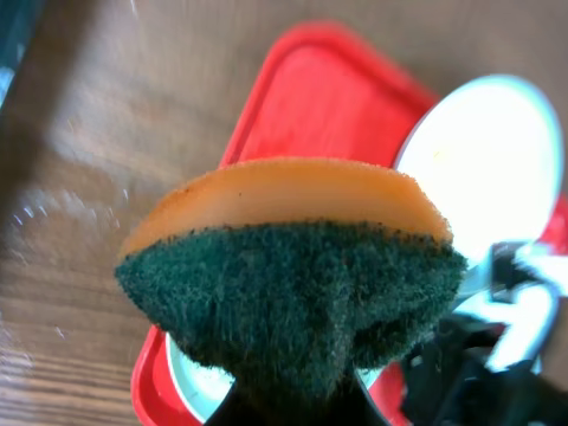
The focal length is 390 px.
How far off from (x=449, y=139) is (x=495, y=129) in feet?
0.16

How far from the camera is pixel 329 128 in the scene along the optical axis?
0.924ft

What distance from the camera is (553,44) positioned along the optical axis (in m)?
0.37

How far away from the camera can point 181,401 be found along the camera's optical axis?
0.866 ft

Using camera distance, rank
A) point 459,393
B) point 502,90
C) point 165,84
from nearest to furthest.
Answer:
point 459,393, point 165,84, point 502,90

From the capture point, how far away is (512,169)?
34.2 centimetres

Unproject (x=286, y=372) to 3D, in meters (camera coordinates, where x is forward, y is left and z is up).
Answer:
(0.063, -0.001, -0.026)

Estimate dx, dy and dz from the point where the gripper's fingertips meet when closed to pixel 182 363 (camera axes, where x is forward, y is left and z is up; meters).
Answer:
(0.162, 0.070, -0.066)

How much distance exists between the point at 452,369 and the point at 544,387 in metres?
0.05

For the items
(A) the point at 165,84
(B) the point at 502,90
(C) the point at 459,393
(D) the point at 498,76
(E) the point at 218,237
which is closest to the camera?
(E) the point at 218,237

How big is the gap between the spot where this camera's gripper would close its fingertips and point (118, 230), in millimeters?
178

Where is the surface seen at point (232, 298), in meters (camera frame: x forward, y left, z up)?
(0.065, 0.009, -0.014)

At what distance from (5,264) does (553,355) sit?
54.1 cm

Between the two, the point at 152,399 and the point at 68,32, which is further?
the point at 152,399

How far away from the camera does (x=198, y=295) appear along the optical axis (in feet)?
0.22

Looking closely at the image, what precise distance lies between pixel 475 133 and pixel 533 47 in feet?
0.42

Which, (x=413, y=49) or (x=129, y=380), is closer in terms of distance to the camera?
(x=129, y=380)

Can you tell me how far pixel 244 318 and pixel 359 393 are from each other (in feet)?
0.07

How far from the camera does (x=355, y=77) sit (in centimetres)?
28.4

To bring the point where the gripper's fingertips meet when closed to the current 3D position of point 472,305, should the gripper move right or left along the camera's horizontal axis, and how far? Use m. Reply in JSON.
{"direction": "right", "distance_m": 0.119}

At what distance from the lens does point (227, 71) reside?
25.1 centimetres

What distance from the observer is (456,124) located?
30.4 centimetres

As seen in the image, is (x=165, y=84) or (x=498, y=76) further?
(x=498, y=76)

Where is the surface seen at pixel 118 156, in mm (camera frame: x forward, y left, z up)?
(233, 98, 33)

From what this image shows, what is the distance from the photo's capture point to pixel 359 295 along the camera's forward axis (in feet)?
0.22

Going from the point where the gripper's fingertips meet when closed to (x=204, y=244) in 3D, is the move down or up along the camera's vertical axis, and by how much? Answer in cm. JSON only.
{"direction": "up", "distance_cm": 2.9}

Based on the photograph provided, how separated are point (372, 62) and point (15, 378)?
0.30 m
